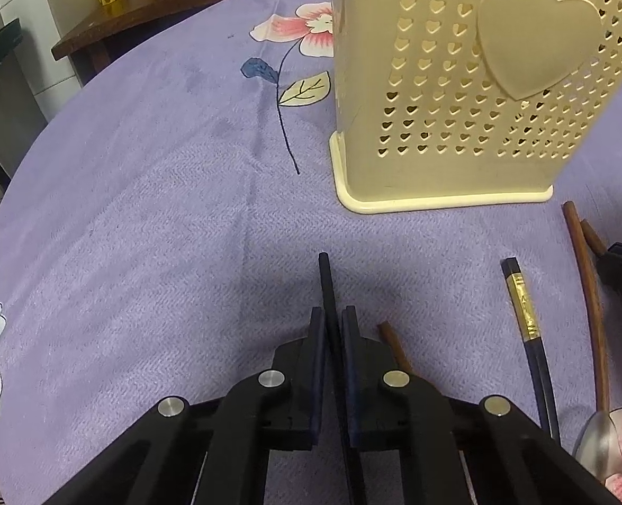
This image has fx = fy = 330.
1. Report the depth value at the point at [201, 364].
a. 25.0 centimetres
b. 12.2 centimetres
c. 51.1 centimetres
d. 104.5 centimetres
b.
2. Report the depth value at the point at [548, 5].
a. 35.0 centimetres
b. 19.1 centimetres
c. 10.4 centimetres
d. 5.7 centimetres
d.
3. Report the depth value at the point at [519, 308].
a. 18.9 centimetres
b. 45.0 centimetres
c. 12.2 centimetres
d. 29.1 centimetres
c.
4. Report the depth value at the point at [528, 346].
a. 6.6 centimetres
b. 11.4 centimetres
b.
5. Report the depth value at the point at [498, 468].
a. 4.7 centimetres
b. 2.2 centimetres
a.
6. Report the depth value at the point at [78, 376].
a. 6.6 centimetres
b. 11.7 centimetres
b.
